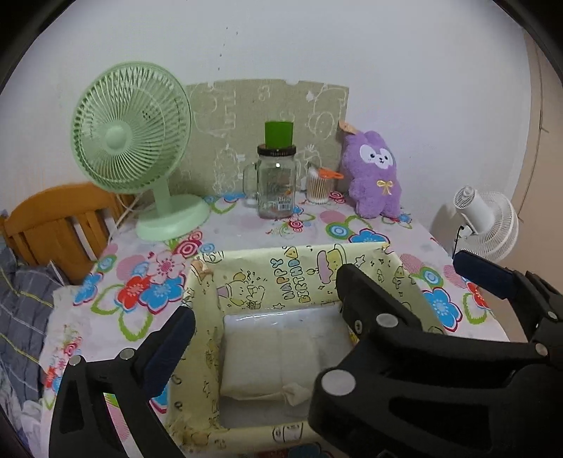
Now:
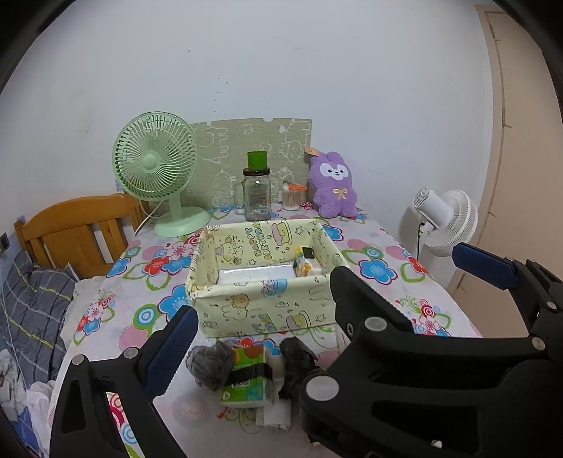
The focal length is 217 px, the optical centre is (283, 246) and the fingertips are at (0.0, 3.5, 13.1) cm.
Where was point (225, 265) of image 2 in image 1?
[233, 310]
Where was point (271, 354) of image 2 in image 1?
out of view
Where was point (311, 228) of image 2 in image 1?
[378, 258]
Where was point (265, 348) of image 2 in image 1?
out of view
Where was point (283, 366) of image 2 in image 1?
out of view
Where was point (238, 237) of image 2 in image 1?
[258, 274]
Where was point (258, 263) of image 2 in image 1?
[287, 307]
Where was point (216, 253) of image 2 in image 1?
[219, 294]
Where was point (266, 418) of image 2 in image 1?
out of view
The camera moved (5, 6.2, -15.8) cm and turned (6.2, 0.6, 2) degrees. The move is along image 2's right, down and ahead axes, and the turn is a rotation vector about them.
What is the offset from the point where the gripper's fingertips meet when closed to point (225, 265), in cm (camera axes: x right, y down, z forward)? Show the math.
Match in image 1: (233, 310)
Lens distortion: small
With the camera's turn undone = (233, 310) rotated by (-6.2, -0.6, -2) degrees = (231, 339)
Parallax in y = 339 - 265 = 74 px
Pixels from centre = 339 - 246 = 93 px
Depth = (focal length × move down - pixels from centre × move ahead) / parallax = (217 × 6.2 - 93 × (-15.8)) / 74 = (1345.4 - (-1469.4)) / 74 = 2814.8 / 74 = 38.0 cm
Right of the camera ≈ -10.6 cm
Down from the camera ≈ 3.4 cm
From the fingertips = (right, down, depth) - fingertips = (-10.6, 3.4, 38.0) - (0.0, 3.5, 13.1) = (-10.6, -0.1, 24.9) cm
Between the fingers? no
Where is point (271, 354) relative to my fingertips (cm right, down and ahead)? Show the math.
Match in image 1: out of view, so can't triangulate
Estimated depth ≈ 24.0 cm
Right of the camera ≈ -1.5 cm
Down from the camera ≈ 13.2 cm
From the fingertips = (right, down, depth) - fingertips = (-1.5, 13.2, 24.0) - (0.0, 3.5, 13.1) = (-1.5, 9.7, 10.9) cm
Between the fingers? no
